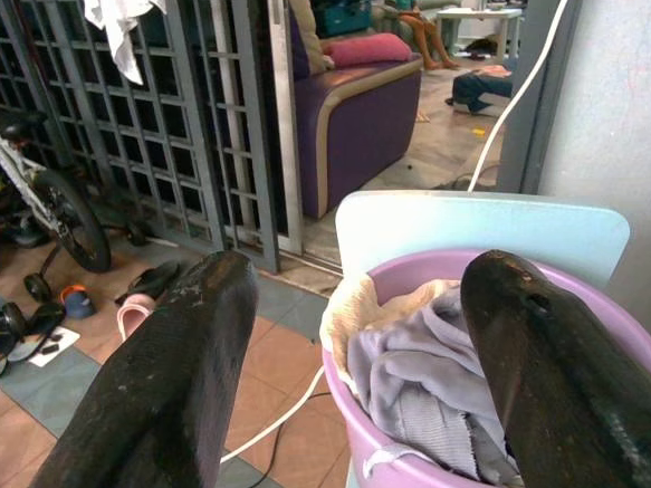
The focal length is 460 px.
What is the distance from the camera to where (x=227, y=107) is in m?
1.240

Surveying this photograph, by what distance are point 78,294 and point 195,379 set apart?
1.420 m

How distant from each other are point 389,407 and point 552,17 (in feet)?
2.247

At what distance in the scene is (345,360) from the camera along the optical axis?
419mm

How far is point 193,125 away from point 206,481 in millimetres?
1294

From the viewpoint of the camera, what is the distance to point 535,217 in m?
0.566

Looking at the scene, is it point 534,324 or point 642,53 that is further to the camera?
point 642,53

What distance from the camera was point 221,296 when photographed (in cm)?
7.9

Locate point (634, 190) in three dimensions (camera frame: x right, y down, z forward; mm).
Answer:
(579, -100, 837)

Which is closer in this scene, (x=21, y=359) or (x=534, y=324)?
(x=534, y=324)

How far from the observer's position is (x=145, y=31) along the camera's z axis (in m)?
1.228

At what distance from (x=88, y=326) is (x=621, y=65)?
4.521 feet

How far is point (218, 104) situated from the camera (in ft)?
4.088

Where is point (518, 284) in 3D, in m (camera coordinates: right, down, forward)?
(0.035, 0.007, 0.082)

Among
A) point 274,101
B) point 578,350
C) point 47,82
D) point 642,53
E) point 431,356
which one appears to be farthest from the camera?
point 47,82

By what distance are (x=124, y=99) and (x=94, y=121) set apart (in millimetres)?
180

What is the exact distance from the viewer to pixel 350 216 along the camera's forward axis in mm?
606

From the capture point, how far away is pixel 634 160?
0.815 meters

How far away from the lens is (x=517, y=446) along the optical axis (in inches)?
3.11

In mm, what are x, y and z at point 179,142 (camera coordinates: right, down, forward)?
(-439, -304, 1351)

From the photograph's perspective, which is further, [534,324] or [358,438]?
[358,438]

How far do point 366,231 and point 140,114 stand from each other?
1083mm

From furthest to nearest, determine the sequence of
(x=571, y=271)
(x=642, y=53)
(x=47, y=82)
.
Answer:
(x=47, y=82)
(x=642, y=53)
(x=571, y=271)
